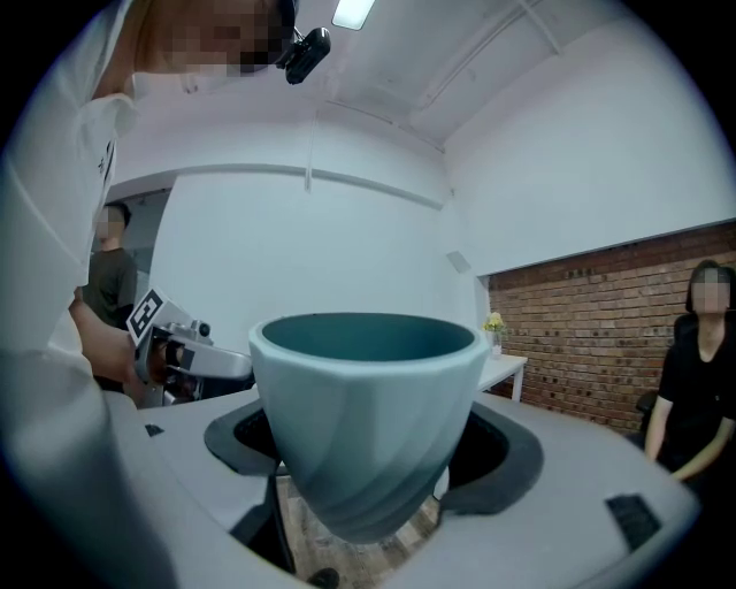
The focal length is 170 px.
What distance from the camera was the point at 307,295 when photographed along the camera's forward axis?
0.996m

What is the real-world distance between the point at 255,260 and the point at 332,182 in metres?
0.769

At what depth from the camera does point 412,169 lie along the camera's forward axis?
53.44 inches

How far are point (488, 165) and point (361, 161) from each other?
3.636 feet

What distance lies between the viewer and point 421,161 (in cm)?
142.1

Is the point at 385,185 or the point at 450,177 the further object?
the point at 450,177

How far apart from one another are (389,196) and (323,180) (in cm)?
53.2

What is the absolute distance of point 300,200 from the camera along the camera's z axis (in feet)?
3.344

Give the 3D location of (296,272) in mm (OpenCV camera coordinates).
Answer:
(-431, -148, 979)

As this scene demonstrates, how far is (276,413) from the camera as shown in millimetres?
62

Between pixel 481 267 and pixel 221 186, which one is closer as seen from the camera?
pixel 221 186

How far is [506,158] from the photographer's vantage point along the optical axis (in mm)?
957

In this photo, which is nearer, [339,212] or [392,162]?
[339,212]

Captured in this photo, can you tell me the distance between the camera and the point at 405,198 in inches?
53.49

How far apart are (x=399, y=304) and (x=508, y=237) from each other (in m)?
1.002

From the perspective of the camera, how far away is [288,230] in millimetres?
977

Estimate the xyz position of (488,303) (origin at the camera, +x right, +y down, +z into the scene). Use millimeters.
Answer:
(1085, 54, 1403)

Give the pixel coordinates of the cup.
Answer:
(369, 414)
